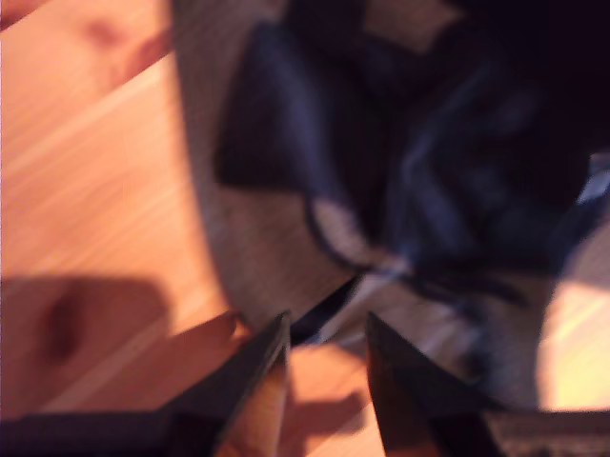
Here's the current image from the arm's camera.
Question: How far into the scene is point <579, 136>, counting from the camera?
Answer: 22.7 cm

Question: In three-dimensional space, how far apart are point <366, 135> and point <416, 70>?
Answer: 4.2 cm

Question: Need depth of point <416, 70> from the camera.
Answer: 21.5 cm

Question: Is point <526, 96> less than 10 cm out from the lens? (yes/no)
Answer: no

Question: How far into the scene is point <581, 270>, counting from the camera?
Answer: 22.9 cm

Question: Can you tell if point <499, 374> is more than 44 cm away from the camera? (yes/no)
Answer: no

